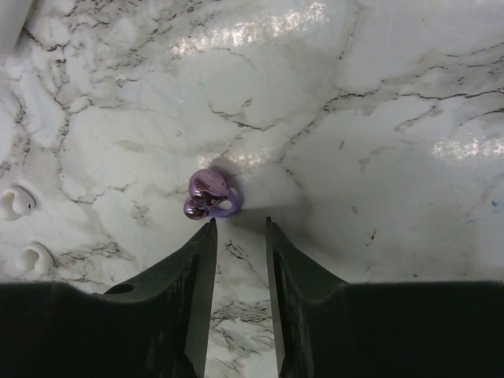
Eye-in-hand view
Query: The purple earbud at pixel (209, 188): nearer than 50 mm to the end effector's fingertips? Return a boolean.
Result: true
